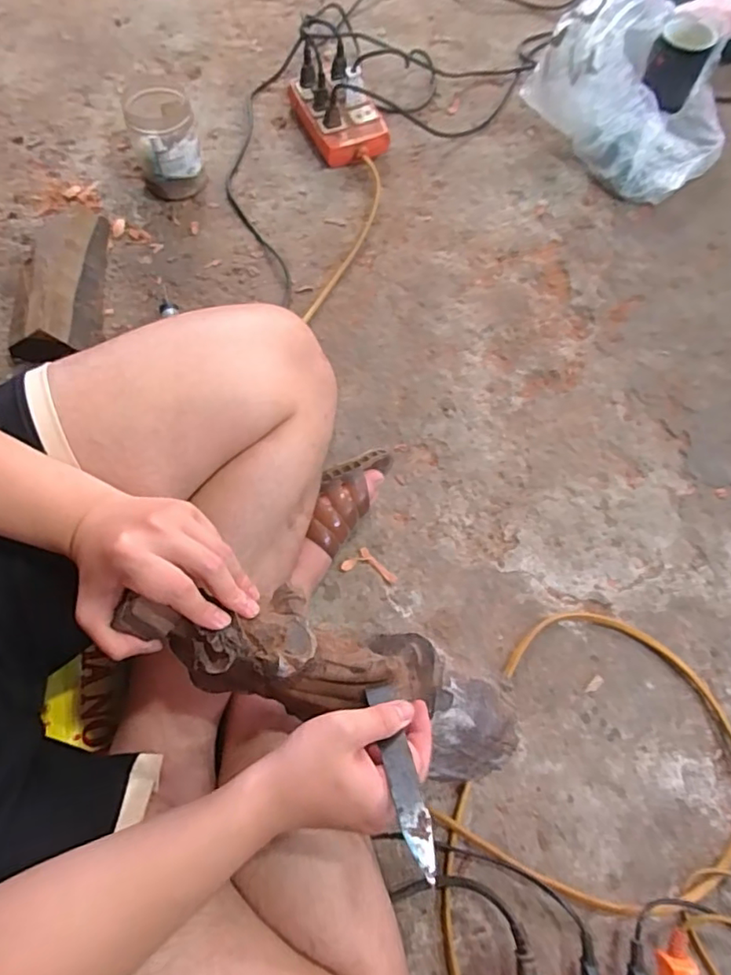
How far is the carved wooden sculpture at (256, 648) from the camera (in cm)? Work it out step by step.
Edges: (119, 604), (436, 697)
Physical size parallel to the image plane ≈ 25.2 cm
Size in the image = √((436 − 119)² + (697 − 604)²) = 330 px
Focal length ≈ 560 px
Distance = focal length × physical size / size in the image = 560 × 25.2 / 330 = 42.8 cm
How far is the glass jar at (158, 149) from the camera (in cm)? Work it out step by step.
Edges: (149, 86), (184, 200)
Physical size parallel to the image plane ≈ 16.9 cm
Size in the image = √((184 − 149)² + (200 − 86)²) = 119 px
Distance = focal length × physical size / size in the image = 560 × 16.9 / 119 = 79.5 cm
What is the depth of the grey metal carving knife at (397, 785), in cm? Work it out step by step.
Edges: (377, 686), (431, 887)
Physical size parallel to the image plane ≈ 13.7 cm
Size in the image = √((431 − 377)² + (887 − 686)²) = 208 px
Distance = focal length × physical size / size in the image = 560 × 13.7 / 208 = 36.9 cm
